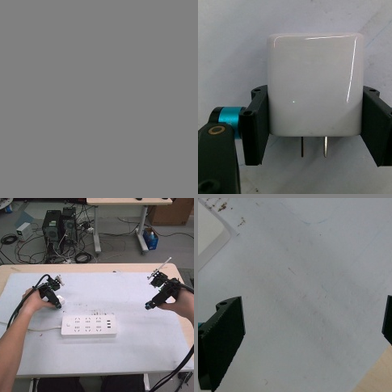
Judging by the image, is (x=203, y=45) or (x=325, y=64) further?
(x=203, y=45)

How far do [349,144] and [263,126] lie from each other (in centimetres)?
6.1

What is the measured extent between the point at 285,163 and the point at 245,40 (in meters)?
0.082

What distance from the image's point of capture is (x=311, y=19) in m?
0.105

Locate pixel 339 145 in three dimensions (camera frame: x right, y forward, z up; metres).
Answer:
(0.029, 0.111, -0.031)

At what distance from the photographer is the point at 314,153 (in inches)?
4.44

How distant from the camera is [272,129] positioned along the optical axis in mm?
84

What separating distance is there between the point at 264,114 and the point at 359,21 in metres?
0.078

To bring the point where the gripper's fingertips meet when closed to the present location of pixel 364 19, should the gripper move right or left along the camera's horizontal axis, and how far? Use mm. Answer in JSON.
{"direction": "right", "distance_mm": 30}

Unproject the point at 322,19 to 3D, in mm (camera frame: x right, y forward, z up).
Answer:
(17, 104, 47)

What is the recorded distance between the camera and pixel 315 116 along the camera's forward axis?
8.0cm

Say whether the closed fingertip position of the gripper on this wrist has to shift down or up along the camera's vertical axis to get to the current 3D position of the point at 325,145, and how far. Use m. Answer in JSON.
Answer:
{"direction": "down", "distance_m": 0.022}

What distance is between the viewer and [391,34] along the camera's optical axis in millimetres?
103

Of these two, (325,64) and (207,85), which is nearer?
(325,64)

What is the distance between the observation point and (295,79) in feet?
0.259

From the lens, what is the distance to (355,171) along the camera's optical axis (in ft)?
0.370

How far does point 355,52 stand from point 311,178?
8.4cm

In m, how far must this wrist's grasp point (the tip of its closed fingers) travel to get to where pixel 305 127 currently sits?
0.033

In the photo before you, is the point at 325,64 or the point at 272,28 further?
the point at 272,28

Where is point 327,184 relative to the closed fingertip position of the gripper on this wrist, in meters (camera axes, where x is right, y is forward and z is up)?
(0.010, 0.001, -0.050)

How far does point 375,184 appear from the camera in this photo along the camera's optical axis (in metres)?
0.113

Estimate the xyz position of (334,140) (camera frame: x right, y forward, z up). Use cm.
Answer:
(2.6, 11.1, -2.8)

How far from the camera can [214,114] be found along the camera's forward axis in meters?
0.079

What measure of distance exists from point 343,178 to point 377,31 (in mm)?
95
